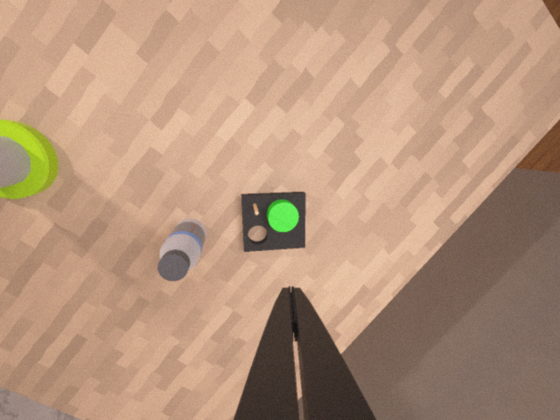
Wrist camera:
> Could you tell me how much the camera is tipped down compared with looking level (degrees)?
approx. 73°
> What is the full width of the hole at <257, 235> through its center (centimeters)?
approx. 2.8cm
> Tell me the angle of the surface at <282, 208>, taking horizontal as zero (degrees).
approx. 1°
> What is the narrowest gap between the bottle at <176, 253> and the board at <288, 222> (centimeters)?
approx. 5.1cm
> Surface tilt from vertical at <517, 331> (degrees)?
approx. 0°
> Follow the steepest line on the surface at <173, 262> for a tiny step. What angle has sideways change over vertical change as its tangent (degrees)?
approx. 90°
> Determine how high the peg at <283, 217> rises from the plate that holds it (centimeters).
approx. 1.9cm
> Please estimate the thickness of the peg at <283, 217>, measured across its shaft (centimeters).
approx. 4.1cm
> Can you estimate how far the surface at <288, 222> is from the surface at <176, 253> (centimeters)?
approx. 14.8cm
